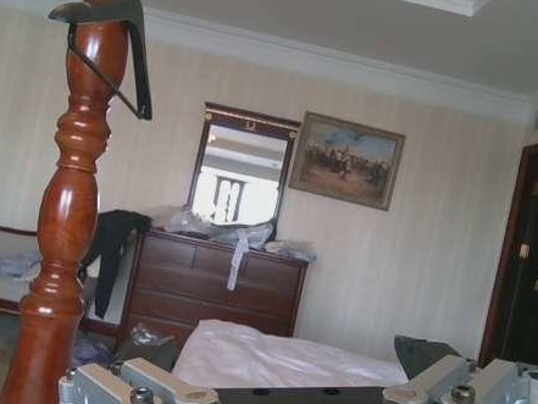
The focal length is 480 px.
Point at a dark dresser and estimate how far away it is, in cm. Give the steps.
Location: (181, 271)
Edge pixels: (131, 284), (295, 316)
Apparent span = √((295 − 131)² + (316 − 284)²) = 167 px
True span ≈ 113.0 cm
Depth = focal length × true span ÷ apparent span = 480 × 113.0 ÷ 167 = 324.8 cm
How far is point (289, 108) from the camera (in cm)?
375.2
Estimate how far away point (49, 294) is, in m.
0.676
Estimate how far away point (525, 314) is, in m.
3.641
